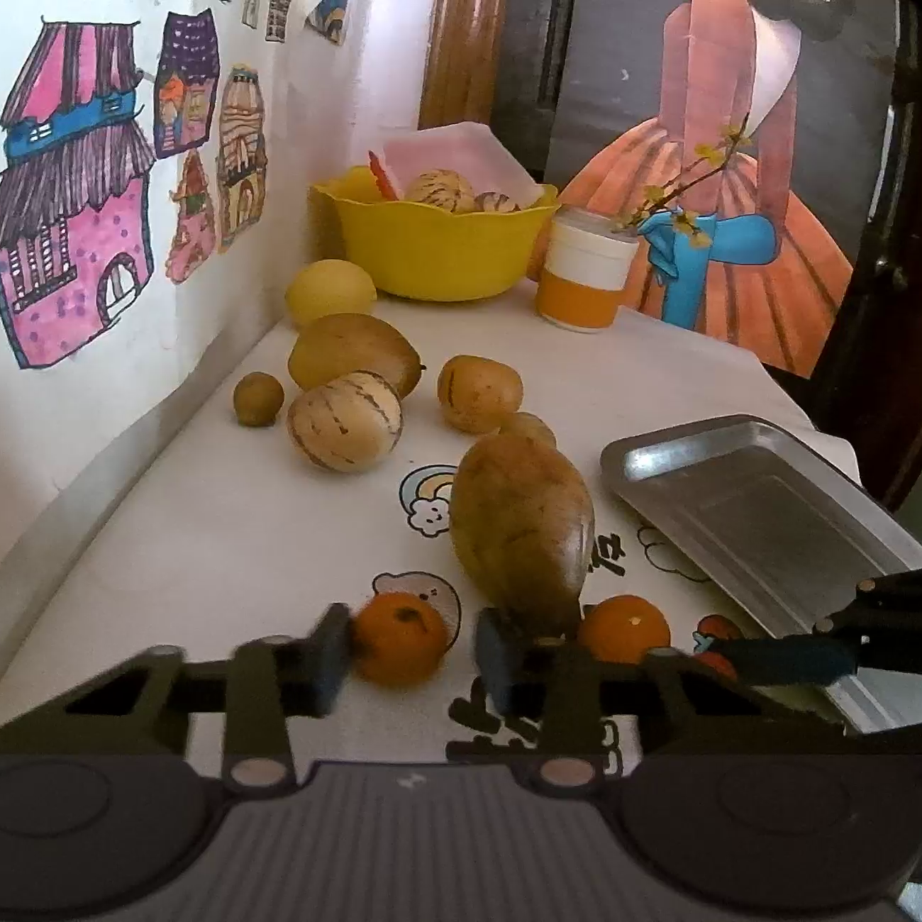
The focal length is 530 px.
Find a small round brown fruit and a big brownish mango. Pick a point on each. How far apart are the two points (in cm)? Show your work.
Small round brown fruit: at (258, 399), depth ≈ 25.2 cm
Big brownish mango: at (523, 525), depth ≈ 16.4 cm
Offset across the image ≈ 12.5 cm
Depth offset = 25.2 - 16.4 = 8.8 cm
Distance = sqrt(offset across the image^2 + depth offset^2) = sqrt(12.5^2 + 8.8^2) = 15.3 cm
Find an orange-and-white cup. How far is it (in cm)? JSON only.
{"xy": [583, 274], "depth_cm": 40.9}
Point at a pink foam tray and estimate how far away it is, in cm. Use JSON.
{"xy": [452, 153], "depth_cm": 39.4}
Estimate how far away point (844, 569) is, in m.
0.223
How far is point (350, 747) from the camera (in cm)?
13.9
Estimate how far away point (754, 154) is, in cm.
55.9
